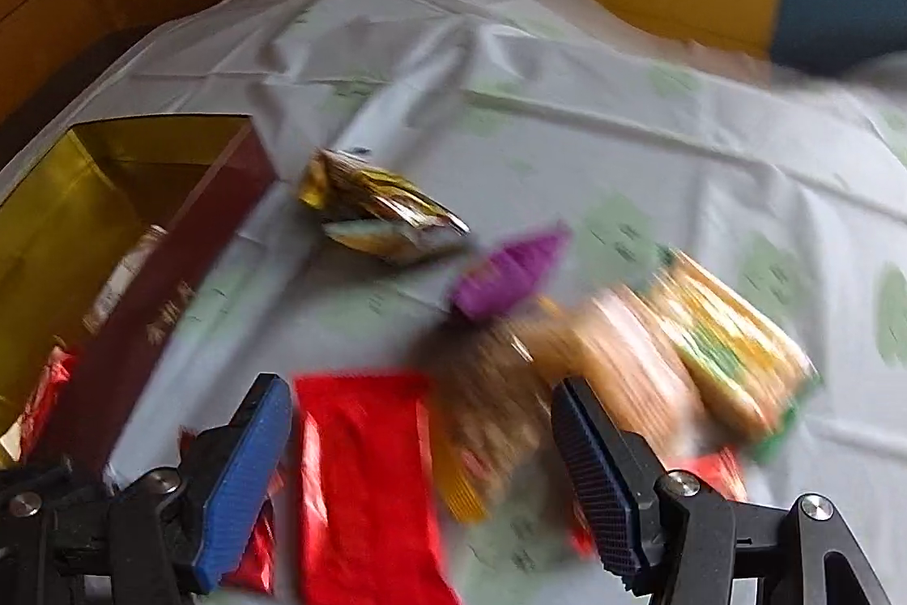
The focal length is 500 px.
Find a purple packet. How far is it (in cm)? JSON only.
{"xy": [510, 274], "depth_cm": 19.7}
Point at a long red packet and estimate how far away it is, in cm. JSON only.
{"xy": [371, 538], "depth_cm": 17.2}
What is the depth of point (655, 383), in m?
0.170
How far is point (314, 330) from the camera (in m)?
0.254
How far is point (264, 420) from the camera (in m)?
0.100
